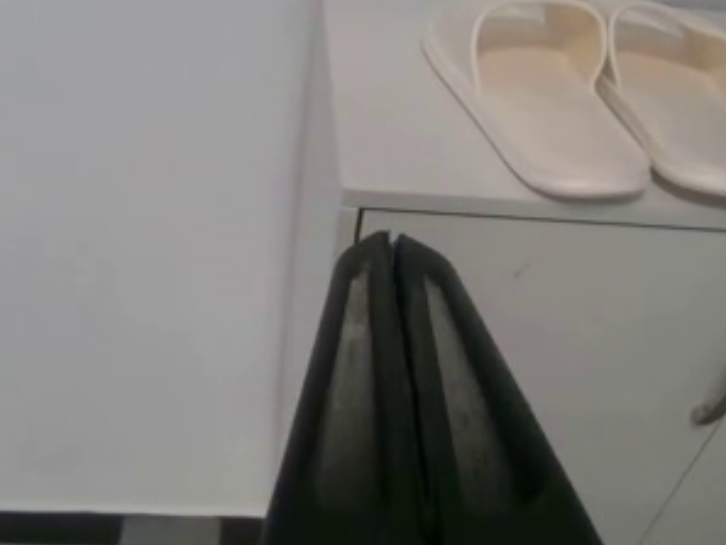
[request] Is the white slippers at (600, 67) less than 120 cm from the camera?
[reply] Yep
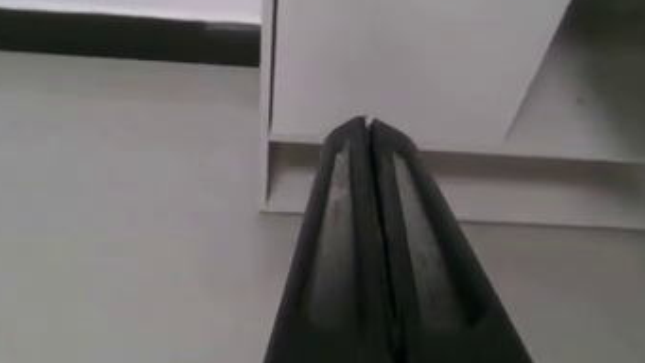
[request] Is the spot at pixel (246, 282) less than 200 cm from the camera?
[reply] Yep
